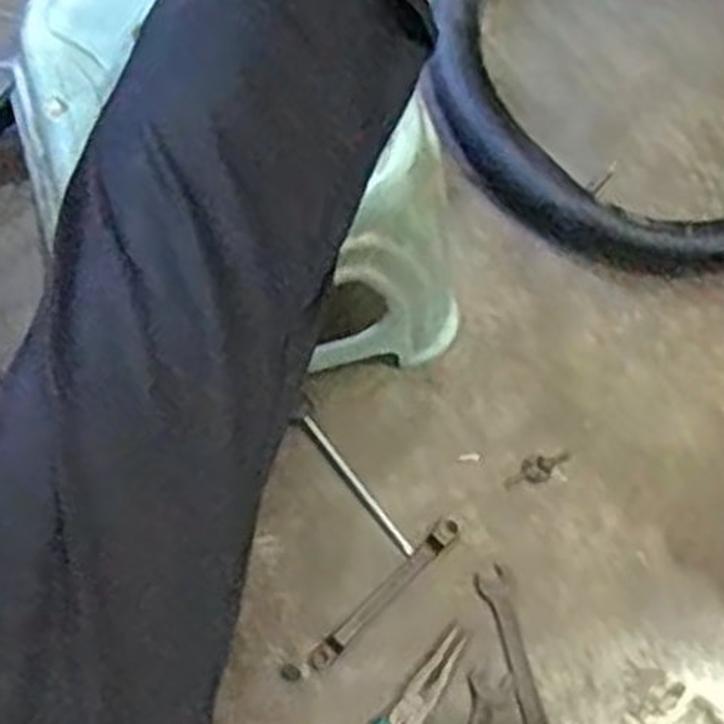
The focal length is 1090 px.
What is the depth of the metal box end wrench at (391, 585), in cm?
76.8
